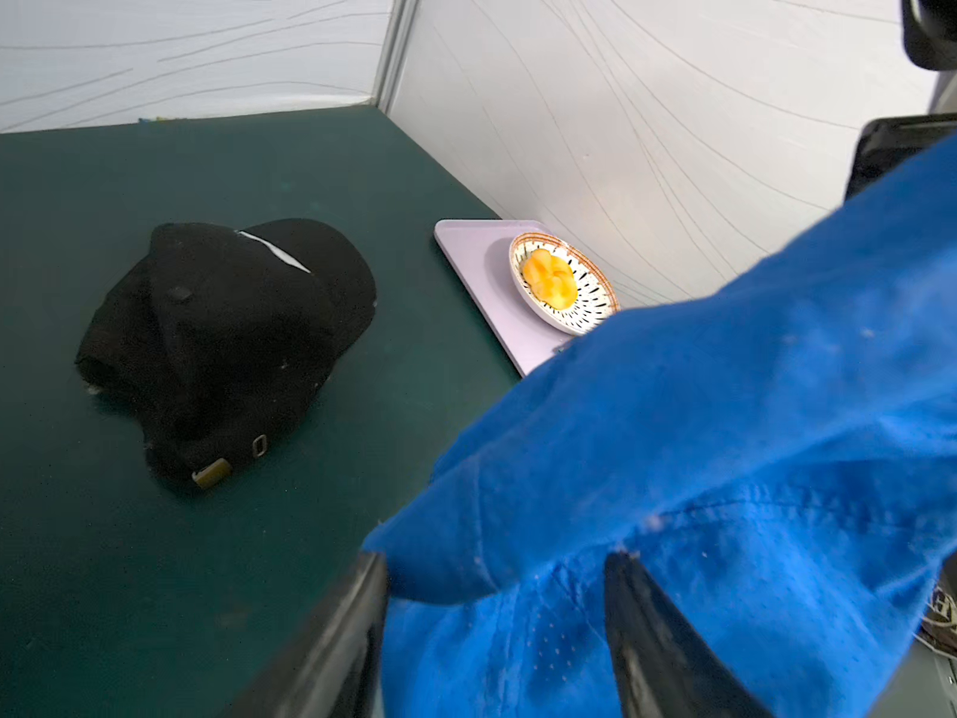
### i wonder if the black cap is wider than 0.1 metres
(Y/N)
Y

### How long does the black cap measure from end to end? [m] Tell me briefly.
Somewhere around 0.253 metres.

### Say how far the brim at pixel <307, 240> is from the black cap at pixel <223, 327>. [m] Tell me briefly.
About 0.170 metres, straight-line.

### Find the depth of the brim. [m] Answer in a sentence.
That's 0.433 metres.

### What's the range from the camera to the black cap? [m] Tell me briefly.
Approximately 0.291 metres.

